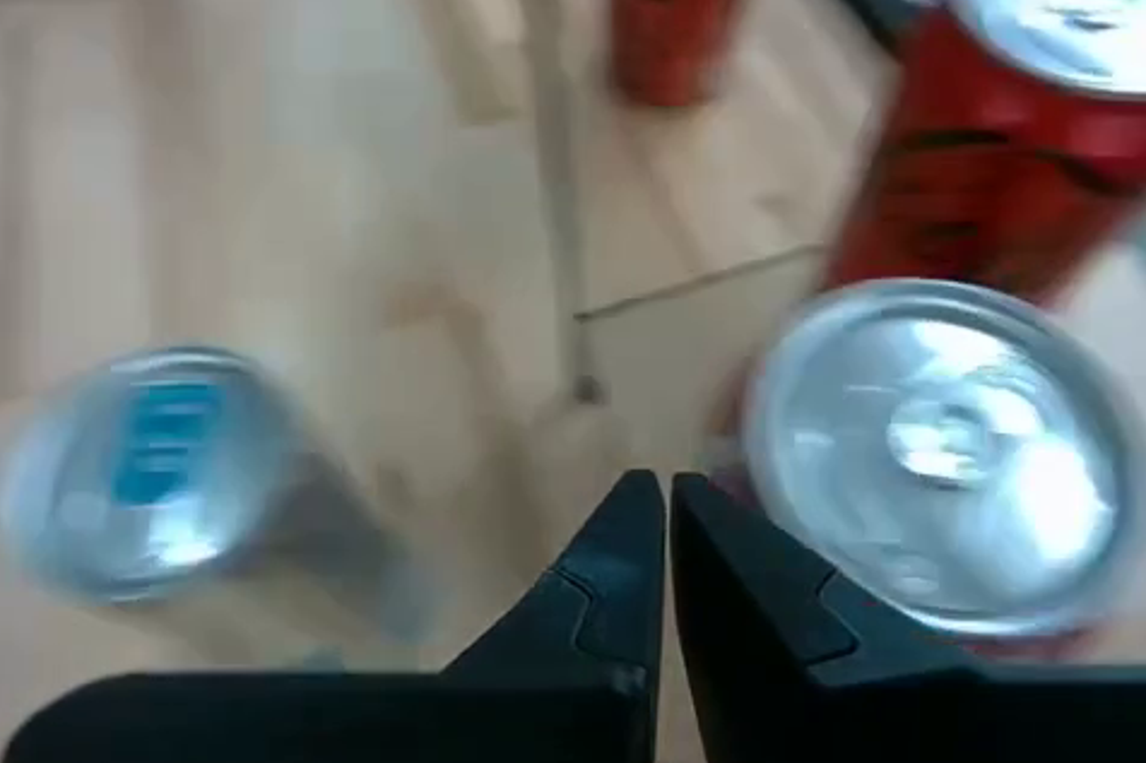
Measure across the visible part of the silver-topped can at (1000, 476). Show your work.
True size ≈ 5.4 cm
Opposite edges: (764, 358), (1134, 543)
Apparent size = √((1134 − 764)² + (543 − 358)²) = 414 px
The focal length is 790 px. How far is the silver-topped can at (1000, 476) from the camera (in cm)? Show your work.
Distance from the camera = focal length × true size / apparent size = 790 × 5.4 / 414 = 10.3 cm
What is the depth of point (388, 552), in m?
0.215
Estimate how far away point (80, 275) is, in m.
0.334
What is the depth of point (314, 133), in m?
0.372
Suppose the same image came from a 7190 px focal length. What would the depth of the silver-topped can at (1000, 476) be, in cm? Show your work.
Distance from the camera = focal length × true size / apparent size = 7190 × 5.4 / 414 = 93.8 cm
